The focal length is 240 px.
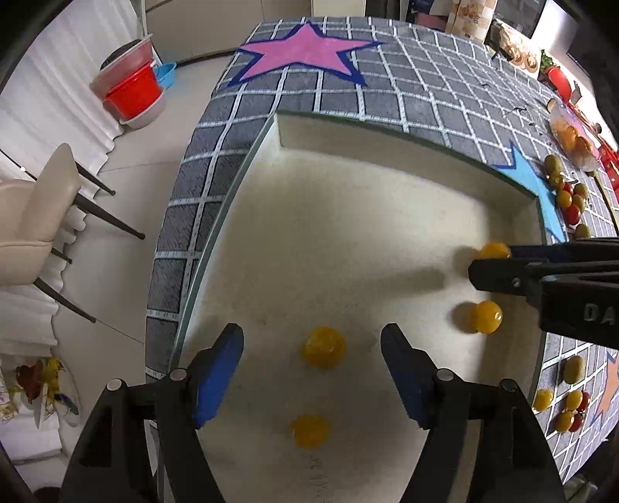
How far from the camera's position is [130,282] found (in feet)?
2.393

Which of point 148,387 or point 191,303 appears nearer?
point 148,387

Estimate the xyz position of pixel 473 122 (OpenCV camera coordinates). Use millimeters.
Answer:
(173, -151, 178)

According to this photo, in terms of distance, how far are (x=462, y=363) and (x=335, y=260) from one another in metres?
0.108

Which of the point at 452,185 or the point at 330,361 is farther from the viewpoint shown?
the point at 452,185

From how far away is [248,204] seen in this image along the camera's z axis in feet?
0.484

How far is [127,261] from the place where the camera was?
29.63 inches

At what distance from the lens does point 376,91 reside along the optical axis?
0.187 meters

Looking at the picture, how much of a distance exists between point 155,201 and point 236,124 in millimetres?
873

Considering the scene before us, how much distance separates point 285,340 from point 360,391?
53mm

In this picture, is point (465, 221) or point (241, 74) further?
point (241, 74)

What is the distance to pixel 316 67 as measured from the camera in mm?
204

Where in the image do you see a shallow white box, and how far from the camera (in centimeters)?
(387, 127), 13.4 centimeters

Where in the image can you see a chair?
[38,217]

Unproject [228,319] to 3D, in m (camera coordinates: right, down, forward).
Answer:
(-0.050, 0.034, 0.135)

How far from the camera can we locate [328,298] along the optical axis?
0.137 meters

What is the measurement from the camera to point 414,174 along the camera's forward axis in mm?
158

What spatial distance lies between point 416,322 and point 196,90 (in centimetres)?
158.6

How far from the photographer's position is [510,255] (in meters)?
0.118
